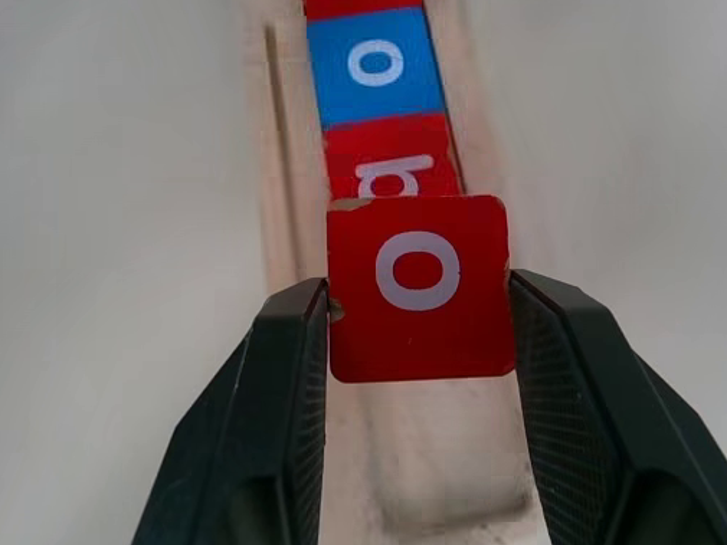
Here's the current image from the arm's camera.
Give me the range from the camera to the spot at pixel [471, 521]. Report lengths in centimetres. Looks like 12.6 centimetres.
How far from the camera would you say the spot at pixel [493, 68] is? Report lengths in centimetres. The depth is 14.7 centimetres.
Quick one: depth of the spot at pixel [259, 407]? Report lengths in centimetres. Maybe 6.6 centimetres.
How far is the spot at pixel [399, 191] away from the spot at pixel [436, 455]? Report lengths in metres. I get 0.062 metres.
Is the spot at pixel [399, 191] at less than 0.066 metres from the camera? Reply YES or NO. NO
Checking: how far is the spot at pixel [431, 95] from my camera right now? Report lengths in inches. Roughly 5.6 inches from the viewpoint.
